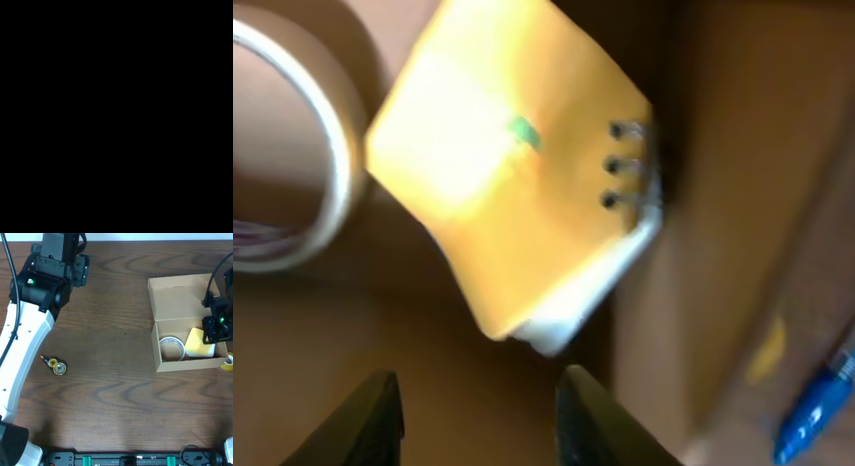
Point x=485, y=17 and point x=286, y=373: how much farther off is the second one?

3.2 centimetres more distance.

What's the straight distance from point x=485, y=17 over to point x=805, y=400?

Estimated: 19.9 centimetres.

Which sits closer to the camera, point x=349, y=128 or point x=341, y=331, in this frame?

Closer: point x=349, y=128

